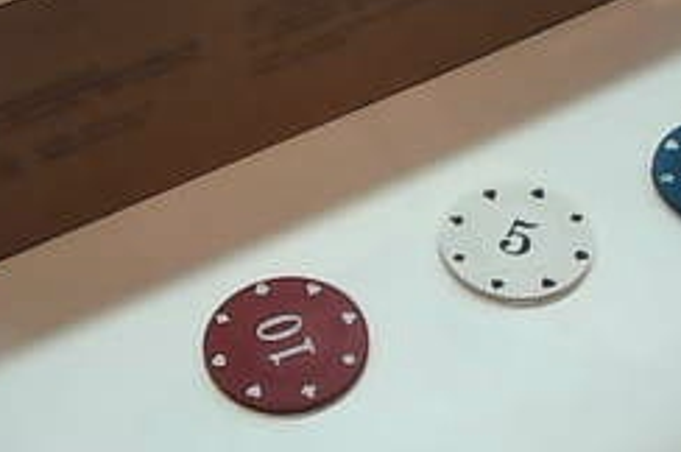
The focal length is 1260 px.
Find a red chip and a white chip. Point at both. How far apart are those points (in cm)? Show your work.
Red chip: pixel (286, 344), depth ≈ 28.9 cm
White chip: pixel (514, 241), depth ≈ 30.7 cm
Offset across the image ≈ 6.0 cm
Depth offset = 30.7 − 28.9 = 1.8 cm
Straight-line distance = √(offset across the image² + depth offset²) = √(6.0² + 1.8²) = 6.3 cm
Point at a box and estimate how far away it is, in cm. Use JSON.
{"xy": [43, 23], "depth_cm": 27.0}
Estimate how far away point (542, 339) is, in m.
0.292
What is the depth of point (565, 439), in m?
0.275
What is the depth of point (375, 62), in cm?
33.0
